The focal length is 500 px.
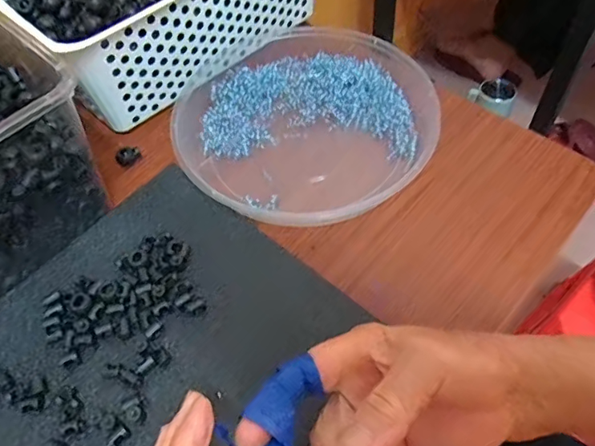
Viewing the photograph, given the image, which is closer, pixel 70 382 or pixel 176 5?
pixel 70 382

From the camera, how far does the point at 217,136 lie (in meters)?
0.47

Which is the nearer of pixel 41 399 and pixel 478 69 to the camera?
pixel 41 399

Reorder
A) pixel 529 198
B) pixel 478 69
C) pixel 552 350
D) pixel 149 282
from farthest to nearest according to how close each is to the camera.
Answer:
pixel 478 69 → pixel 529 198 → pixel 149 282 → pixel 552 350

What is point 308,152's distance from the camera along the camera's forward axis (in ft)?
1.50

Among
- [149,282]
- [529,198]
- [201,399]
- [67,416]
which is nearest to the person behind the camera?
[201,399]

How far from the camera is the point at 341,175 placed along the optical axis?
1.453ft

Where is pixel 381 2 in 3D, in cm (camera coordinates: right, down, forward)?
(16.1, -42.4, 95.2)

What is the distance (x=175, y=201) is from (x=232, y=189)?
52 mm

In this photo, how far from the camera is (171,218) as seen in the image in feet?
1.35

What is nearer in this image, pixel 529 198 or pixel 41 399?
pixel 41 399

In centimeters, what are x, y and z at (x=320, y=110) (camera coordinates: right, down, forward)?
(2.2, -10.9, 48.0)

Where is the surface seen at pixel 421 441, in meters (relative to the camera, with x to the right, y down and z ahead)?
(0.065, 0.115, 0.261)

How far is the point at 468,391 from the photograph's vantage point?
23.6cm

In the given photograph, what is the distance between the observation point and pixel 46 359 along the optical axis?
1.149ft

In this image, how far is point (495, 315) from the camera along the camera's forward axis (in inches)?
14.90

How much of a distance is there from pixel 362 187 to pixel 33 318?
0.922 feet

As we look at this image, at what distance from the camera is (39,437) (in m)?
0.32

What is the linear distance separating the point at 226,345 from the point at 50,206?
0.559ft

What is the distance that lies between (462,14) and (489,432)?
110.1 cm

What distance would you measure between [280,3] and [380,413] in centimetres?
43.6

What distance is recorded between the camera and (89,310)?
366 mm

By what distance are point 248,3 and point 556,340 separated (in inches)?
15.79
